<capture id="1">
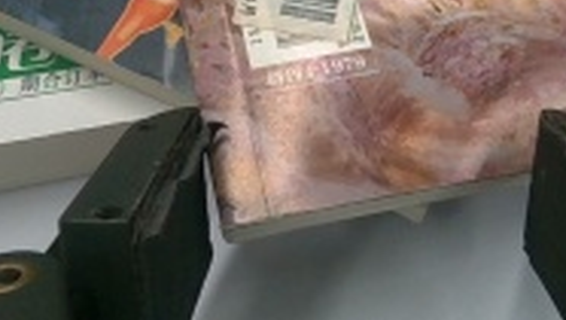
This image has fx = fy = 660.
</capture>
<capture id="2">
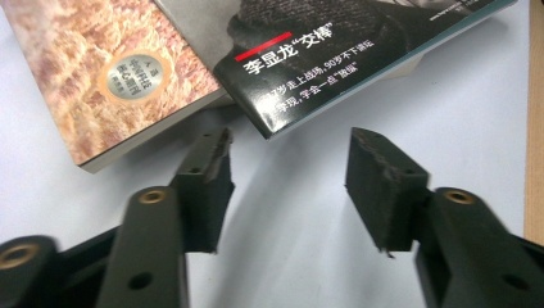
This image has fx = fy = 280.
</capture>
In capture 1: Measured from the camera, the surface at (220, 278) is 4.9 inches away.
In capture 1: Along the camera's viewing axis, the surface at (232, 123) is 3.9 inches out.
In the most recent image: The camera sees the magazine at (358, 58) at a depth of 4.1 inches.
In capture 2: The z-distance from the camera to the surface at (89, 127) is 4.4 inches.
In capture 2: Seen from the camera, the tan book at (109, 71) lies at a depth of 4.8 inches.
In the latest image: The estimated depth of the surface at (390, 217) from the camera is 2.9 inches.
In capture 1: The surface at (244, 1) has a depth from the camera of 4.2 inches.
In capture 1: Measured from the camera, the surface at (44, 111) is 4.7 inches away.
